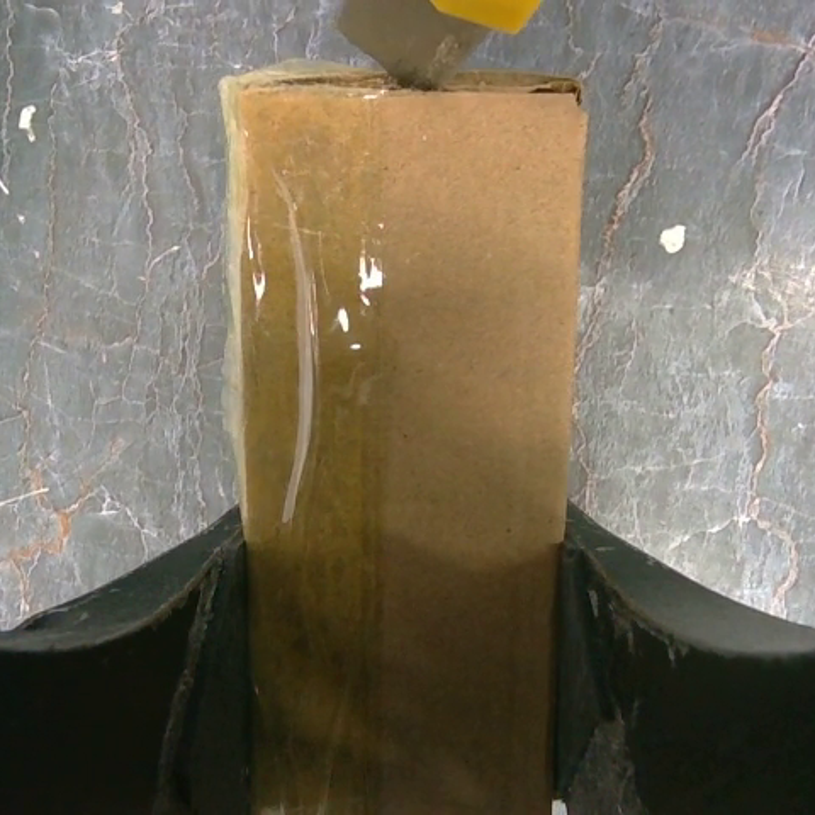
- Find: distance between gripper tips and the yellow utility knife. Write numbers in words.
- nine centimetres
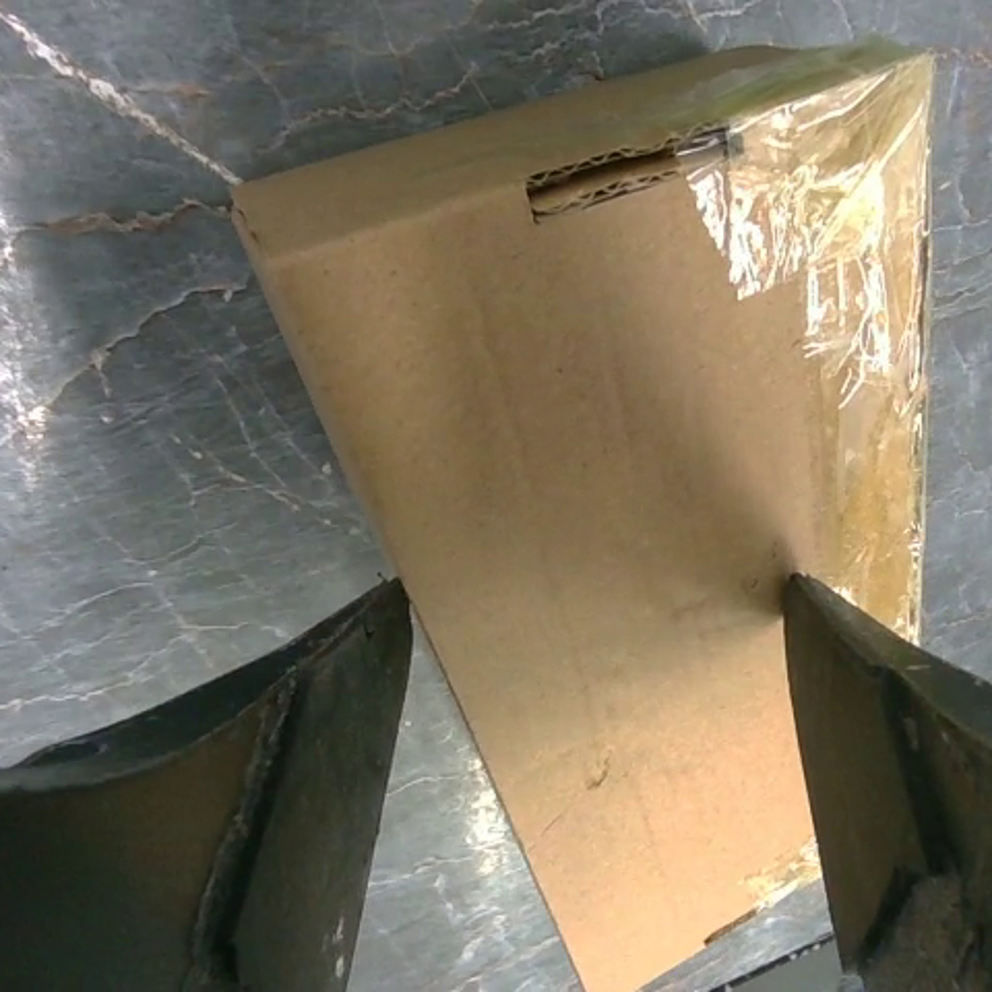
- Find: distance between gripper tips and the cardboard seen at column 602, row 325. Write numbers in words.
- six centimetres
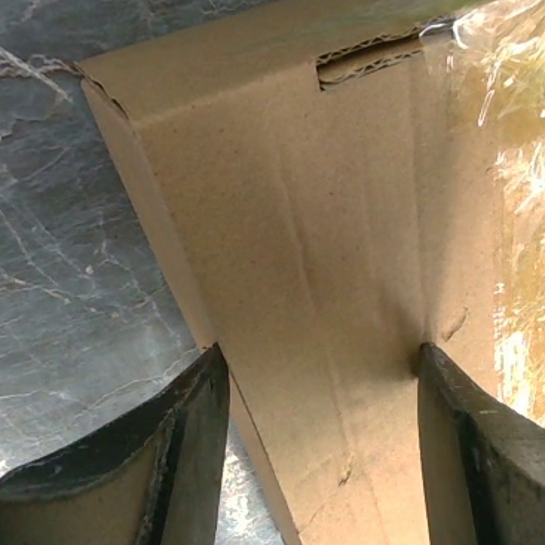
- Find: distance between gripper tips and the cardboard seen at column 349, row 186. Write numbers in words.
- six centimetres
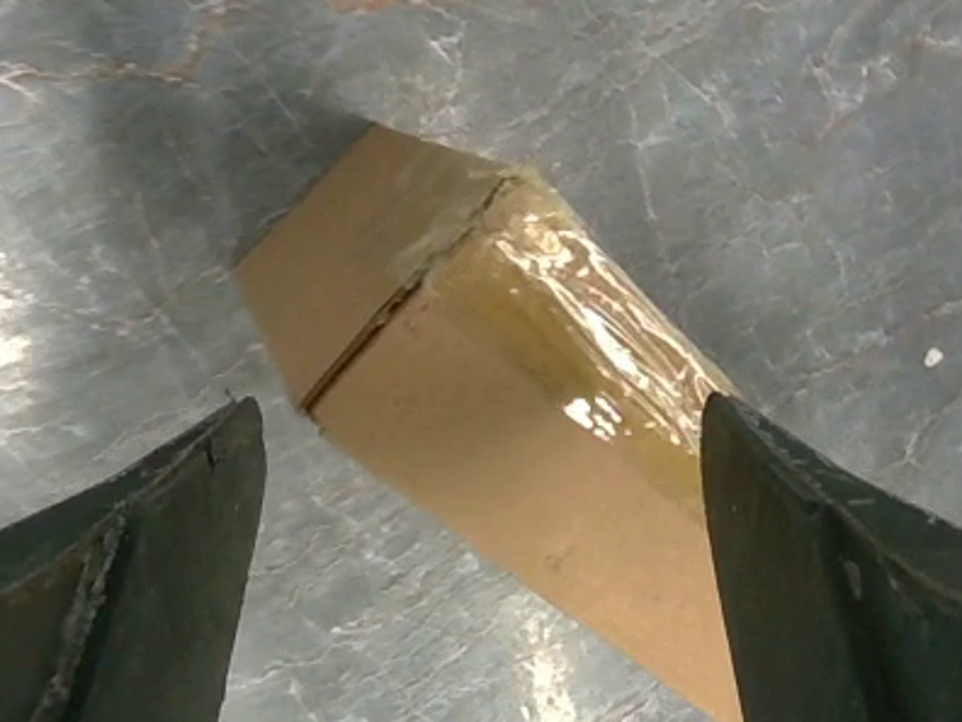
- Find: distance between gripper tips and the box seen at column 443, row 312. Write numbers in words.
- two centimetres
